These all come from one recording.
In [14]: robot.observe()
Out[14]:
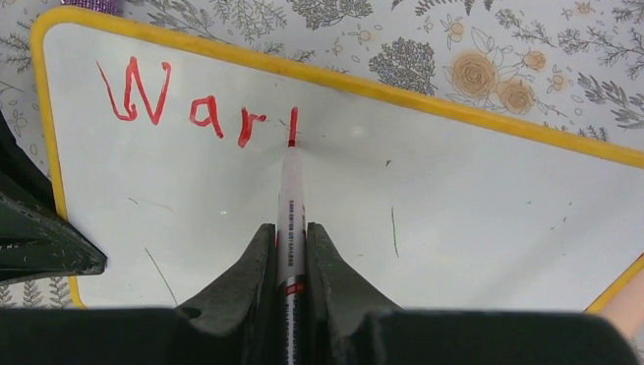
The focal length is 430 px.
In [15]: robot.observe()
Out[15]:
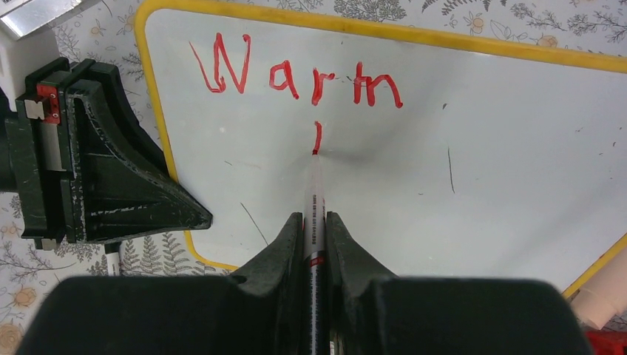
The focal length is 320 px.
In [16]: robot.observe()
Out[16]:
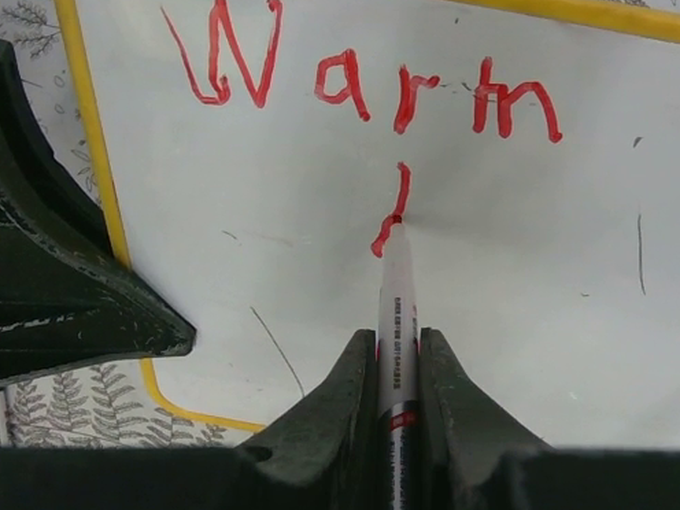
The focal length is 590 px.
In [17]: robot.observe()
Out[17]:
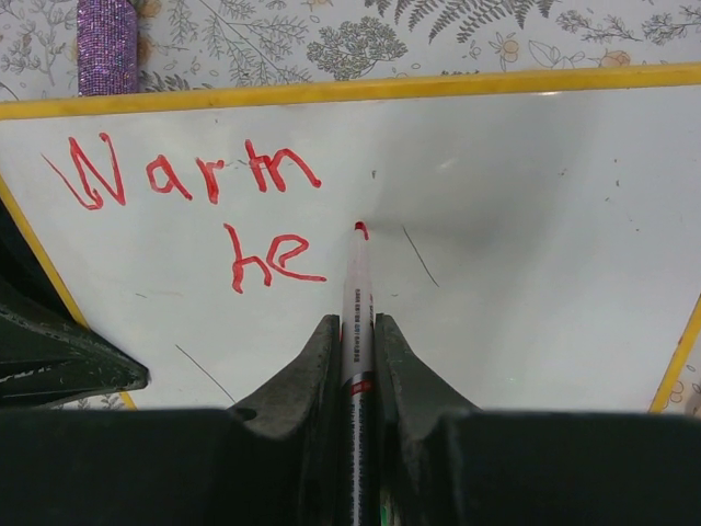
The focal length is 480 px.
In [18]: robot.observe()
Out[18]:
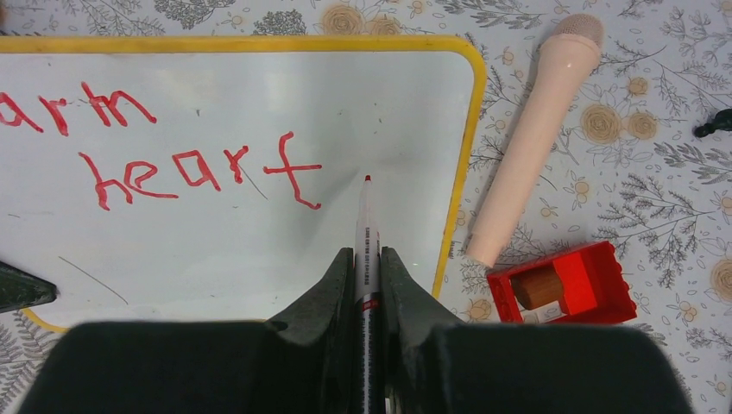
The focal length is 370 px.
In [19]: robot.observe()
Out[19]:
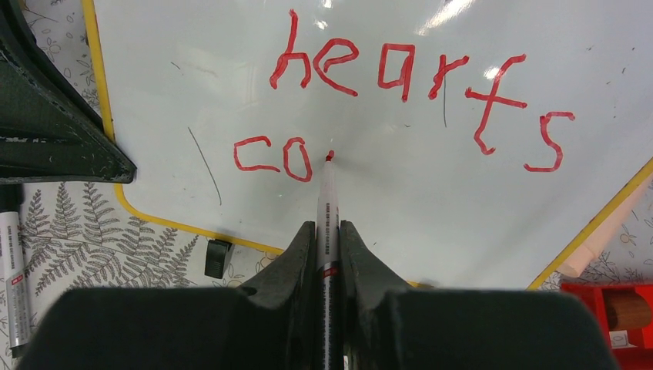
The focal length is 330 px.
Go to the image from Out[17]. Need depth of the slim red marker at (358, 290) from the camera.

5.2 in

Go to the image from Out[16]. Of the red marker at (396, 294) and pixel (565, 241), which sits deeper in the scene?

pixel (565, 241)

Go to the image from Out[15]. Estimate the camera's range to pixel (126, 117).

8.0 in

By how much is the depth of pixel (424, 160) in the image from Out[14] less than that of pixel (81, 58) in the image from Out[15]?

5.9 in

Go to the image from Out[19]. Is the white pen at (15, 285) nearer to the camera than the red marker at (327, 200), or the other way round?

the red marker

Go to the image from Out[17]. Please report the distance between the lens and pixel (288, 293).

8.6 in

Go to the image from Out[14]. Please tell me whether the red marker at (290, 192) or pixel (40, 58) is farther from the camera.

pixel (40, 58)

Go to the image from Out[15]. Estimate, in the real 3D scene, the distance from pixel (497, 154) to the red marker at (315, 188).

4.0 in

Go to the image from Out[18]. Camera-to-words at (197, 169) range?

7.8 in

